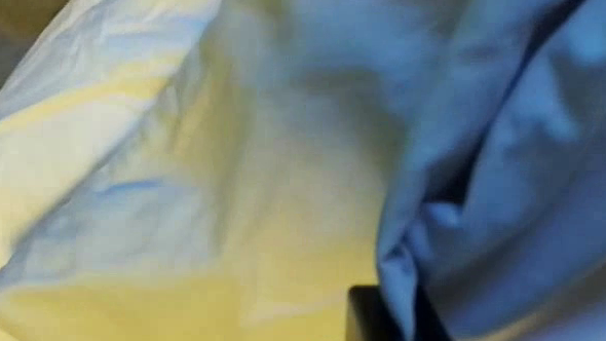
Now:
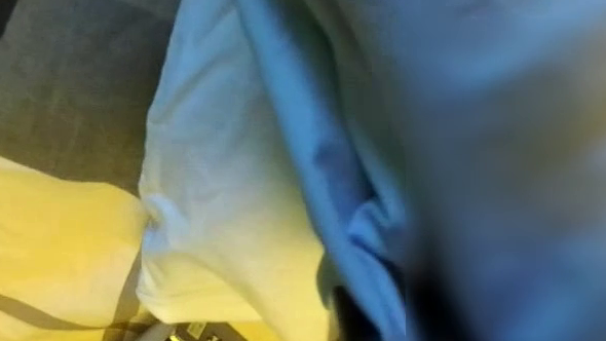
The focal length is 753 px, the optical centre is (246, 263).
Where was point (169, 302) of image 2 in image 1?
out of view
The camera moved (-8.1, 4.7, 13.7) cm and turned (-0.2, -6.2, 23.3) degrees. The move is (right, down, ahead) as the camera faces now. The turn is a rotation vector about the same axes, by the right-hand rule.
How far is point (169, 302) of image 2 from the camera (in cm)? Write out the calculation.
In image 1: out of view, so can't triangulate
Estimated depth ≈ 25.2 cm
